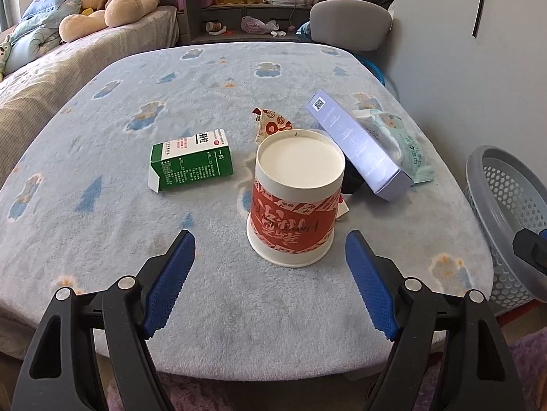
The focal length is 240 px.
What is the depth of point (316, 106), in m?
0.27
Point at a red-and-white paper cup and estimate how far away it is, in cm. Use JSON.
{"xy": [300, 166], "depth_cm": 13.4}
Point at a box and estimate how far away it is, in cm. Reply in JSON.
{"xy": [200, 157], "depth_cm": 21.3}
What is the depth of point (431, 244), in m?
0.18
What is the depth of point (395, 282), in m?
0.07
